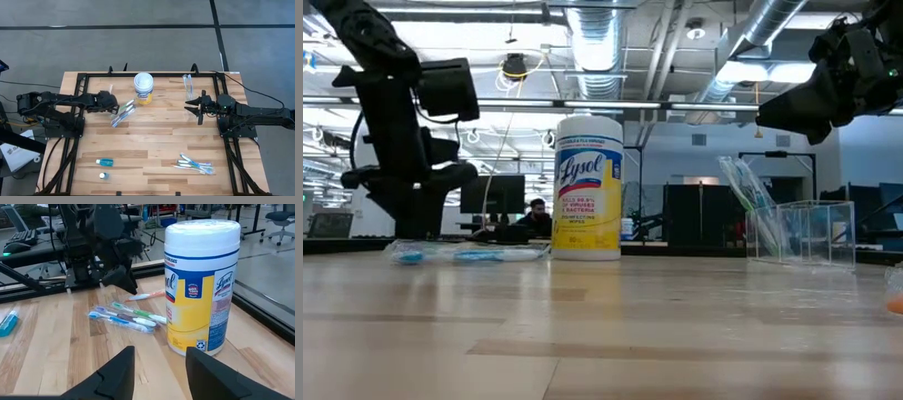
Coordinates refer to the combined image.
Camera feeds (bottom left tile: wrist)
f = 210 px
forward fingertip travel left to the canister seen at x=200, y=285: 8in
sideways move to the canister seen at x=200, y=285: right by 3in
